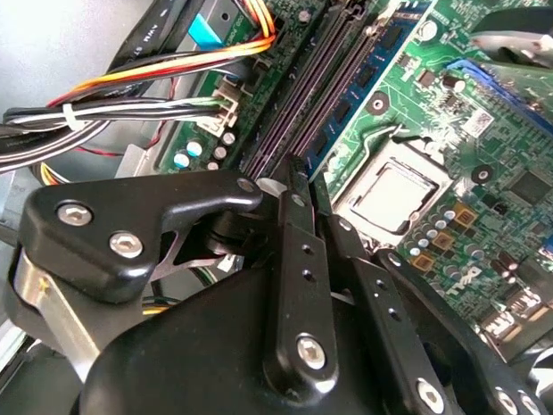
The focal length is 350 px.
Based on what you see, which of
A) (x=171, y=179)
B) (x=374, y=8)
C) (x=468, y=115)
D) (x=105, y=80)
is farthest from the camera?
(x=468, y=115)

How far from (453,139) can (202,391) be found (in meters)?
0.180

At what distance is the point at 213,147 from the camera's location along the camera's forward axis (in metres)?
0.185

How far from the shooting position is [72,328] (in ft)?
0.219

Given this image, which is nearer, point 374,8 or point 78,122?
point 78,122

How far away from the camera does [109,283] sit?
0.068 meters

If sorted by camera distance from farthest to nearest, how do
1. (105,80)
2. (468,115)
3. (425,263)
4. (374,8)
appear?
(425,263) > (468,115) > (374,8) > (105,80)

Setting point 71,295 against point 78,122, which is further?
point 78,122

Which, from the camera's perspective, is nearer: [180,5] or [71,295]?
[71,295]

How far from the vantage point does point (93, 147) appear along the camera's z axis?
201mm

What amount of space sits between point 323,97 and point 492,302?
0.187 metres

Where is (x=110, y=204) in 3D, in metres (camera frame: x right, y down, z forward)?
(-0.038, -0.001, 0.081)

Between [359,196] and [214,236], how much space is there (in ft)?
0.356

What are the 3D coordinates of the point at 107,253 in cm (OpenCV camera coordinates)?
(-3.3, 0.9, 6.9)

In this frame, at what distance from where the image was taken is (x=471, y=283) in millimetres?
234

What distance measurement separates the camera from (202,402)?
0.184 feet

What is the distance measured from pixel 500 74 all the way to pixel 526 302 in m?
0.164

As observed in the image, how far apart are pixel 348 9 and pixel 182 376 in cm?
14.8

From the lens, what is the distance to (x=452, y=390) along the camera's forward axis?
3.53 inches

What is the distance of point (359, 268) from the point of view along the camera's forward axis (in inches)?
3.96

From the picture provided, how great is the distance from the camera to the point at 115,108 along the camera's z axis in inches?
4.92

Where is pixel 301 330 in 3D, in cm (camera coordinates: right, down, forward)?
(0.5, 2.4, 7.0)

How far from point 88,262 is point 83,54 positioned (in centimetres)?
15.8
